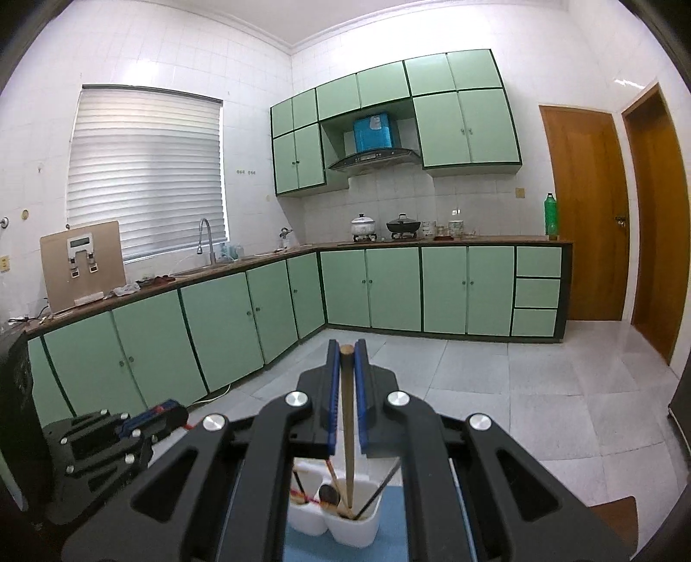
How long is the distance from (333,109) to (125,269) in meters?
2.105

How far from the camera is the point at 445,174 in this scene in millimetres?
2019

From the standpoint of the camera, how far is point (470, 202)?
6.758 ft

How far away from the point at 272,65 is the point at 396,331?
3219mm

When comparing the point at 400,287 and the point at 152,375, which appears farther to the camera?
the point at 400,287

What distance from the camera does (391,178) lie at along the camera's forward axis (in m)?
2.355

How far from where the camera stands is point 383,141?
2030 mm

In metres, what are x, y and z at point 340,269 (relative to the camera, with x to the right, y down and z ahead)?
(-0.052, -0.107, 2.276)

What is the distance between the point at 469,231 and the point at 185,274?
2.259 m

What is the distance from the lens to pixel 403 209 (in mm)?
2379

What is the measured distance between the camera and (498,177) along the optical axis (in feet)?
6.163

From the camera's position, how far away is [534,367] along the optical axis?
51.71 inches

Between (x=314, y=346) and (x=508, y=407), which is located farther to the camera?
(x=314, y=346)

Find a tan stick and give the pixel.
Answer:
(347, 415)

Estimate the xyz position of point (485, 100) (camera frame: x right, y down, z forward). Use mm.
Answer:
(1017, -1330, 1404)

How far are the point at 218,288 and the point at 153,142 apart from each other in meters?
1.272

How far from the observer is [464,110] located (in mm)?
1509
